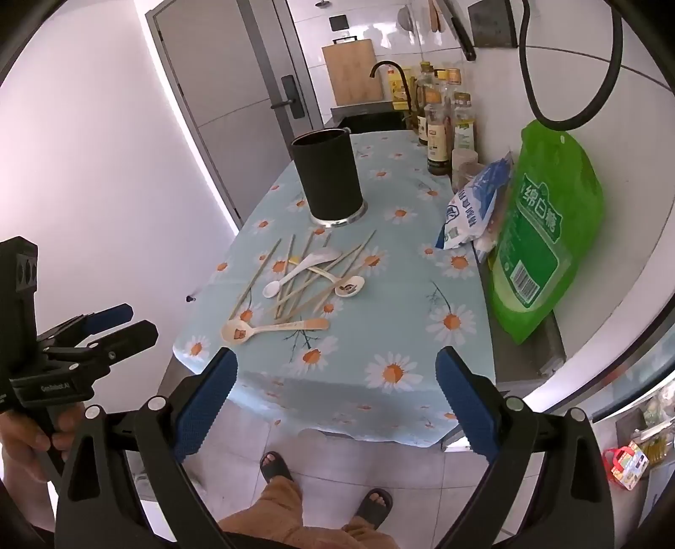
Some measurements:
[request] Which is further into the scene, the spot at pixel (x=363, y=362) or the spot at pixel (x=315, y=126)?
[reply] The spot at pixel (x=315, y=126)
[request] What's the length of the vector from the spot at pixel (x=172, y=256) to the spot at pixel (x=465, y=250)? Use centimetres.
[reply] Around 169.9 centimetres
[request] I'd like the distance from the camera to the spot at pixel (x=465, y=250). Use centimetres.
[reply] Around 36.7 centimetres
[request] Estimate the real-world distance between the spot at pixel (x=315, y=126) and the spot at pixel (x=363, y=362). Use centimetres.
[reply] Around 143.8 centimetres
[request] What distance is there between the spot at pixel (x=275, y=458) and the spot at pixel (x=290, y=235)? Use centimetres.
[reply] Around 99.6 centimetres
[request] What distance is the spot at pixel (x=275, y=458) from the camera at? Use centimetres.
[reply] Around 93.0 centimetres
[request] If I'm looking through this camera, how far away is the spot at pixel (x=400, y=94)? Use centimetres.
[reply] Around 101.6 centimetres
